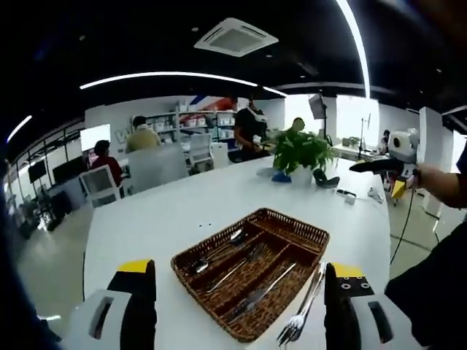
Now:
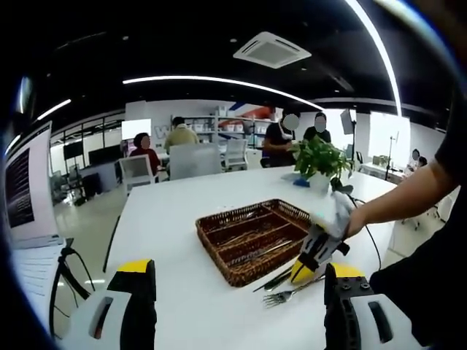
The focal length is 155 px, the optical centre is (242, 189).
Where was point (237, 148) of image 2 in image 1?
[201, 143]
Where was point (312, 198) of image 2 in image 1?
[299, 197]
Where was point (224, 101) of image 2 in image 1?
[184, 96]
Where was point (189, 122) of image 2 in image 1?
[149, 122]
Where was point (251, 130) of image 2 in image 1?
[214, 123]
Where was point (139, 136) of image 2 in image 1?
[99, 144]
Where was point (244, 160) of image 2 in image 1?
[210, 155]
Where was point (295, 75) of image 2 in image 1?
[260, 63]
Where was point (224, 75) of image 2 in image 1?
[184, 68]
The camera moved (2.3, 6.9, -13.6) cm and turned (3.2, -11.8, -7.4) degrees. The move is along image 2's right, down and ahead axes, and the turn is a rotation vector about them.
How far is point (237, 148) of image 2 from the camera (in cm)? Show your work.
Same point in image 1: (201, 143)
Lens distortion: small
With the camera's turn undone = (201, 143) rotated by (-3.2, 11.8, 7.4) degrees = (239, 151)
Shift in y = 151 − 148 = 3 px, too small to triangulate
Depth by eye ≈ 293.1 cm
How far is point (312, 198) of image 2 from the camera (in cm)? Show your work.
Same point in image 1: (299, 197)
Lens distortion: too large to triangulate
Depth by eye ≈ 76.9 cm
